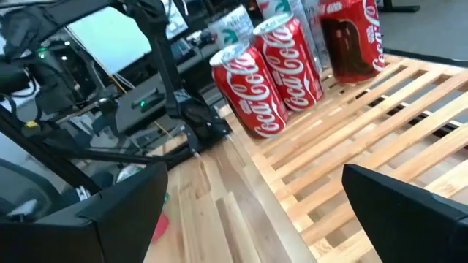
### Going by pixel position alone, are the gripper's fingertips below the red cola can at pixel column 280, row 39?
yes

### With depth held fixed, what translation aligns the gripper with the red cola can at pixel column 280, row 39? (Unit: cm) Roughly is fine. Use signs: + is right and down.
[4, -6]

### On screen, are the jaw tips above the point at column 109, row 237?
yes

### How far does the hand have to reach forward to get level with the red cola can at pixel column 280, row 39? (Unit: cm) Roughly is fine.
20

